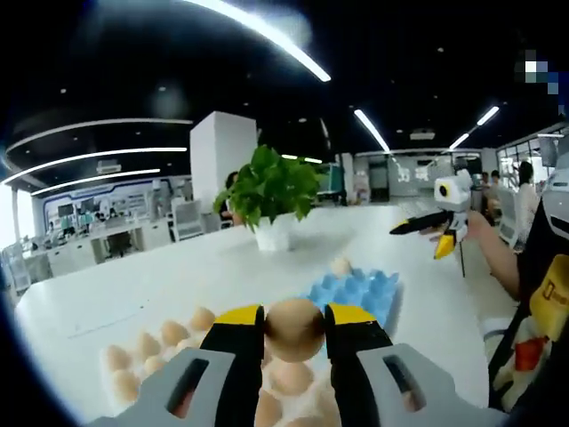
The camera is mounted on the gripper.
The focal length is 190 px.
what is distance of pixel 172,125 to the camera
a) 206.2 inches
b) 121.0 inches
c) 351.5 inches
b
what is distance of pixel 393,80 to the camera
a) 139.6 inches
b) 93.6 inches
b
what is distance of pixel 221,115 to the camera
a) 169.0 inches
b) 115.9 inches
b
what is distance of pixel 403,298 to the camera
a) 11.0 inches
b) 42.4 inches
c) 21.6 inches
a
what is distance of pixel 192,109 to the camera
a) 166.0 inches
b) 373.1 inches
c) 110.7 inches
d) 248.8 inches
c
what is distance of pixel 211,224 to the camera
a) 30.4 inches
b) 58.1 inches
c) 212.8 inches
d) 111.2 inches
d
